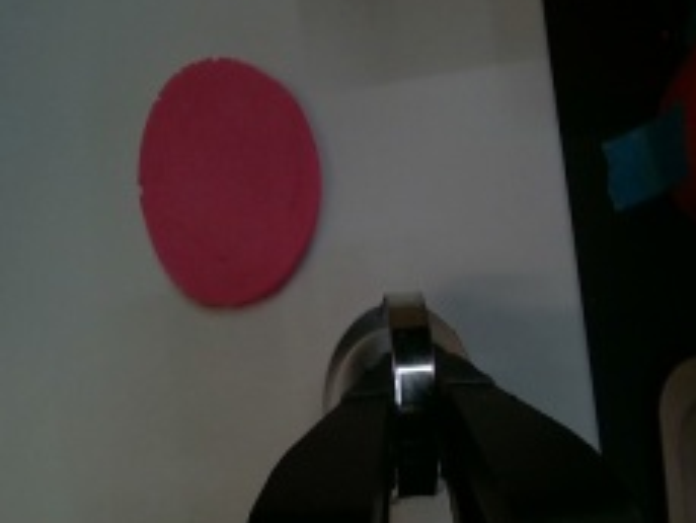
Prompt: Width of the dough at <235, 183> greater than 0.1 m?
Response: No.

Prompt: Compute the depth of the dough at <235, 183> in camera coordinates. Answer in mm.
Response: Around 206 mm.

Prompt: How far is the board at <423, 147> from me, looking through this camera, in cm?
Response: Around 21.3 cm.

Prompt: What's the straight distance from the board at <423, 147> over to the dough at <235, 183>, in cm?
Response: Around 8.4 cm.

